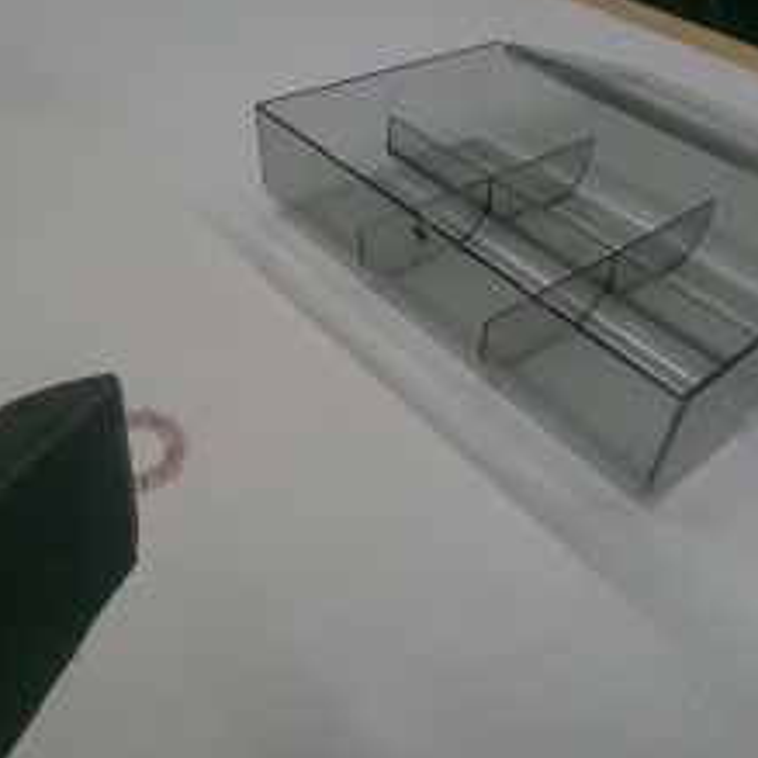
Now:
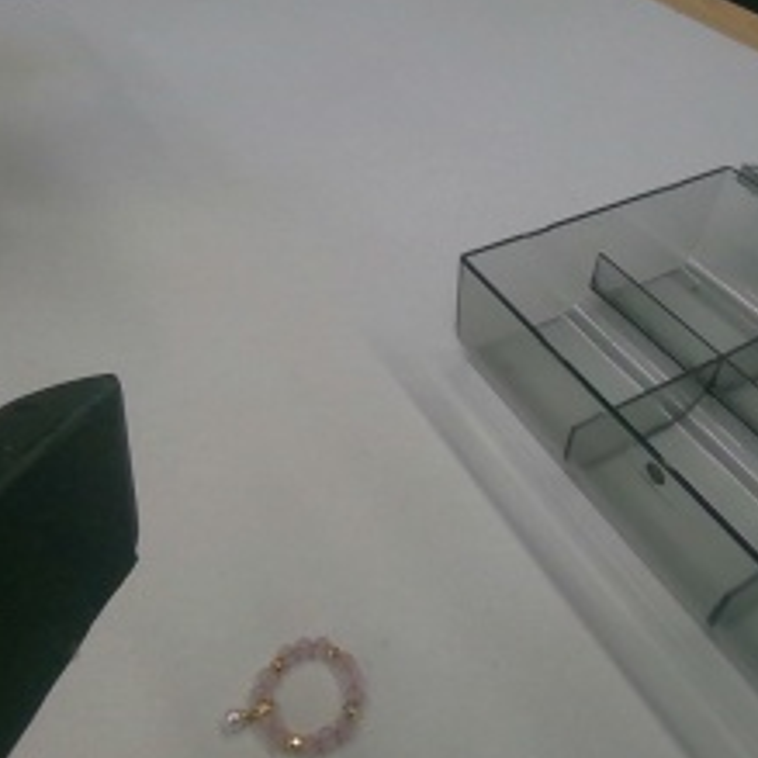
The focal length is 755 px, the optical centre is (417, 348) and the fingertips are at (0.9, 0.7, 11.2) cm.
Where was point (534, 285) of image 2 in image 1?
[334, 142]
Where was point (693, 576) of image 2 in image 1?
[469, 326]
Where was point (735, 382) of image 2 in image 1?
[516, 208]
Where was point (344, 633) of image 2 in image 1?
[165, 404]
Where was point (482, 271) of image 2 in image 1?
[279, 116]
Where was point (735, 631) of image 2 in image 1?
[513, 375]
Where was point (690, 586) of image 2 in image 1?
[470, 341]
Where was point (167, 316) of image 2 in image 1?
out of view
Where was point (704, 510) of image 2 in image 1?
[474, 260]
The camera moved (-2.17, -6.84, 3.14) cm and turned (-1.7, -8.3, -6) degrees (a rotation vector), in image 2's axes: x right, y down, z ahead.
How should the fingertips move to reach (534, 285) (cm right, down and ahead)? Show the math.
In image 1: (334, 142)
Lens distortion: small
With the camera's turn undone = (334, 142) rotated by (1.7, 8.3, 6) degrees = (467, 117)
Parallax in y = 117 − 285 = -168 px
Pixels from centre = 117 − 348 = -231 px
Depth = (focal length × move down − pixels from centre × move ahead) / parallax = (755 × (-6.84) − (-231) × 3.14) / (-168) = (-5164.2 − (-725.34)) / (-168) = -4438.86 / (-168) = 26.4 cm
Right of the camera = (x − centre x) × depth / focal length = (534 − 417) × 26.4 / 755 = 4.1 cm
Down from the camera = (y − centre y) × depth / focal length = (285 − 348) × 26.4 / 755 = -2.2 cm
Offset = (right, down, depth) − fingertips = (4.1, -2.2, 26.4) − (0.9, 0.7, 11.2) = (3.2, -2.9, 15.2) cm
Is that point where the fingertips would close? no
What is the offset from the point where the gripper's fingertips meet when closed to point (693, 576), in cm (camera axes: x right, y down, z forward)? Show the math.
In image 1: (469, 326)
Lens distortion: small
With the camera's turn undone = (469, 326) rotated by (1.7, 8.3, 6) degrees = (584, 314)
Parallax in y = 314 − 576 = -262 px
Pixels from centre = 314 − 348 = -34 px
Depth = (focal length × move down − pixels from centre × move ahead) / parallax = (755 × (-6.84) − (-34) × 3.14) / (-262) = (-5164.2 − (-106.76)) / (-262) = -5057.44 / (-262) = 19.3 cm
Right of the camera = (x − centre x) × depth / focal length = (693 − 417) × 19.3 / 755 = 7.1 cm
Down from the camera = (y − centre y) × depth / focal length = (576 − 348) × 19.3 / 755 = 5.8 cm
Offset = (right, down, depth) − fingertips = (7.1, 5.8, 19.3) − (0.9, 0.7, 11.2) = (6.2, 5.1, 8.1) cm
Is that point where the fingertips would close? no
